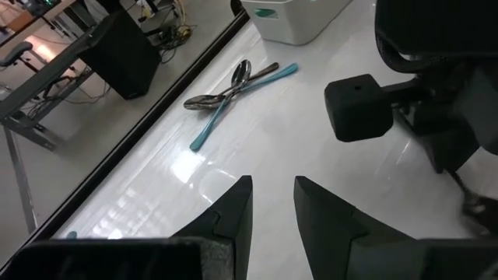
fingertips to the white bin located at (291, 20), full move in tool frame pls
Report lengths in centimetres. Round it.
The fingertips will meet the white bin located at (291, 20) after a gripper-frame move of 5 cm right, 10 cm up and 33 cm forward.

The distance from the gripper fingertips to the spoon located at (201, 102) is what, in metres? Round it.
Around 0.33 m, I'd say.

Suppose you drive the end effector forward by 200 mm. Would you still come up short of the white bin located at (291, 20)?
Yes.

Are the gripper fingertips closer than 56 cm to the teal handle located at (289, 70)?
Yes.

